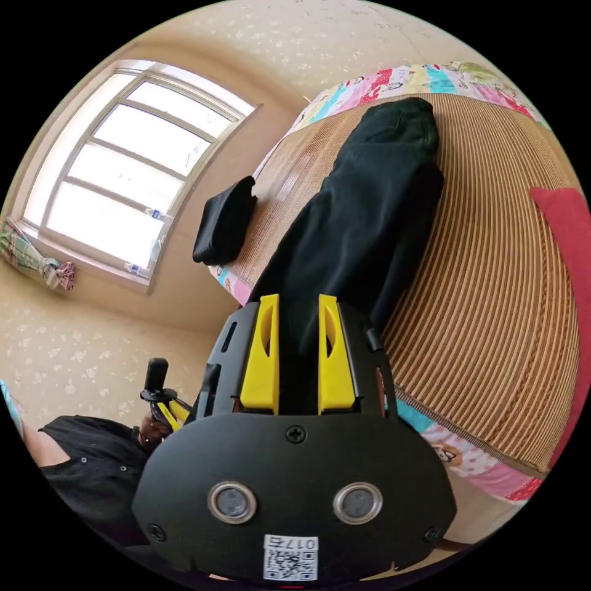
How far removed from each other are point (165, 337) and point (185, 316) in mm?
252

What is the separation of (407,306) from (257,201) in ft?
2.243

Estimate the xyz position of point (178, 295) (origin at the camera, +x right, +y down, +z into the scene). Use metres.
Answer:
(-0.952, -0.056, 1.216)

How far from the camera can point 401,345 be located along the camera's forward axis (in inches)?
6.84

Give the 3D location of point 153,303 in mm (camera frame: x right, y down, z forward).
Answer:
(-1133, 9, 1099)

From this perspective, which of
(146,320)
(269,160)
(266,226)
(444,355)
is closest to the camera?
(444,355)

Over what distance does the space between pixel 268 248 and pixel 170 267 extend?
1110 mm

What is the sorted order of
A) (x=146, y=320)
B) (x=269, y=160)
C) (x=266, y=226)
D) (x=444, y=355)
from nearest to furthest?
(x=444, y=355)
(x=266, y=226)
(x=269, y=160)
(x=146, y=320)

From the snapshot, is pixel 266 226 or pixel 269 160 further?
pixel 269 160

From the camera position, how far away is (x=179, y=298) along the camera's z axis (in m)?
1.226

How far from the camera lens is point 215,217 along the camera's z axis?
1.784 feet

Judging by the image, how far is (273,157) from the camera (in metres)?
0.703

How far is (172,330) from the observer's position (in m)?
1.237

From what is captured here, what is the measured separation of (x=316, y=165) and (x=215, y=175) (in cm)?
104.4

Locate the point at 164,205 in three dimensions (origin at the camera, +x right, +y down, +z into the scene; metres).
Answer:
(-1.043, -0.759, 1.001)

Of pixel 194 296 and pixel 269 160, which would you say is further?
pixel 194 296

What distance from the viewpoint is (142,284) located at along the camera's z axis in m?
1.006

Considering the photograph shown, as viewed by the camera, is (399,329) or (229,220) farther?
(229,220)

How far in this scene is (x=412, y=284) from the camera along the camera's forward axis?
18.4 cm

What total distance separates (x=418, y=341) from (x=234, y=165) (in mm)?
1534

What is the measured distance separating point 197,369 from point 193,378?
0.107m

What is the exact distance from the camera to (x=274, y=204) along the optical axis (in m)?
0.511

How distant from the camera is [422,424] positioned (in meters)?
0.134
